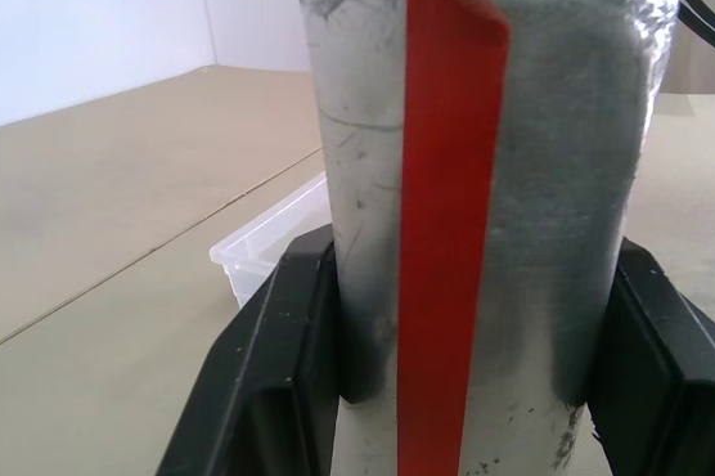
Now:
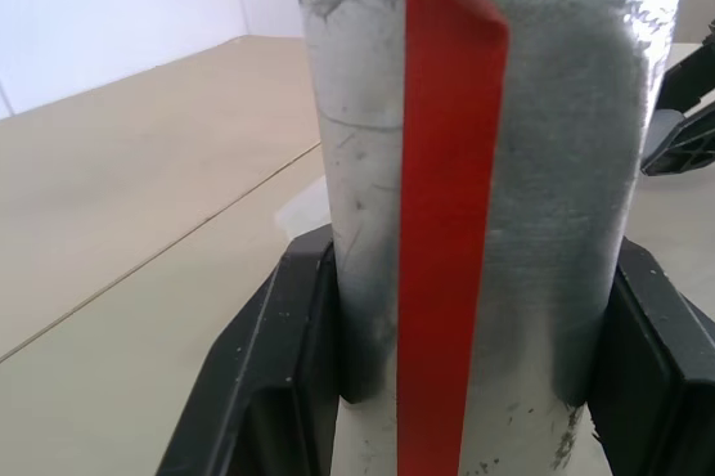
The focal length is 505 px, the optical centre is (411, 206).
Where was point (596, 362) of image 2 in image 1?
on the gripper
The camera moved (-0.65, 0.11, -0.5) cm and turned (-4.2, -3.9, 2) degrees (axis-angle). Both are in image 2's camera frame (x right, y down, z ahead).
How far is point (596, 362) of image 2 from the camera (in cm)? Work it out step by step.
Match in image 1: it moves with the camera, so can't triangulate
Depth by eye ≈ 7.7 cm
